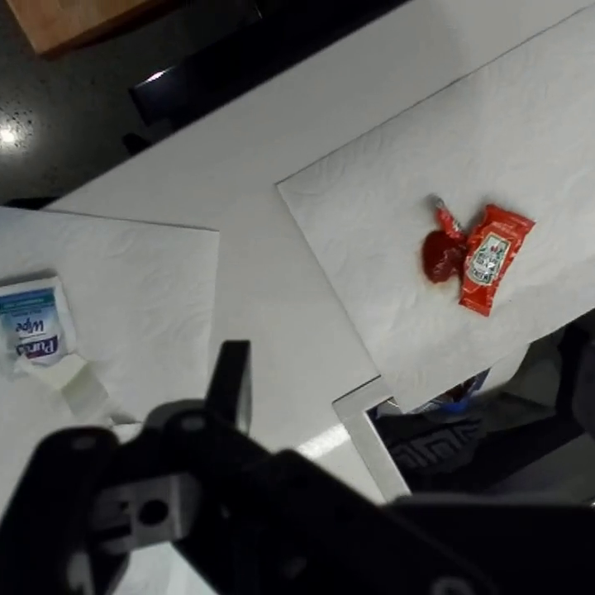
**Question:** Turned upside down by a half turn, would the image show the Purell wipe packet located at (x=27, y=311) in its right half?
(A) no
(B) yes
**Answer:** B

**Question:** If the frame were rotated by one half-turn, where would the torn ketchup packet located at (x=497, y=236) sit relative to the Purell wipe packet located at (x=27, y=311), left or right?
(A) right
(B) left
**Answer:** B

